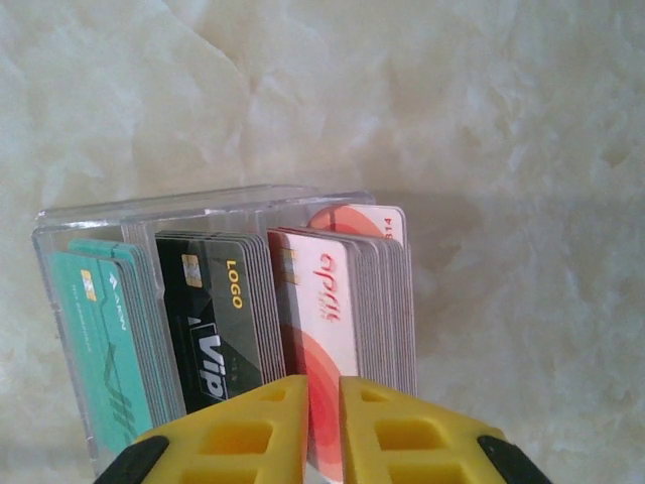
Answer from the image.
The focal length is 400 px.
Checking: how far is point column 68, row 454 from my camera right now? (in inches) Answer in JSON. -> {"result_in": 6.8}
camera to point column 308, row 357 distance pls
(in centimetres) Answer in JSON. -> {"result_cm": 12.1}
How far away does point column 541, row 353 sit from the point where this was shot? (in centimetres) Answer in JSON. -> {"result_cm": 22.8}
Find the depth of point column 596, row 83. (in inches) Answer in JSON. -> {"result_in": 8.1}
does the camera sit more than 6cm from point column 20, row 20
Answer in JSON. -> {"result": true}
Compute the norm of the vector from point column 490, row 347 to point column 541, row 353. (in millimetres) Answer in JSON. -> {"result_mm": 36}
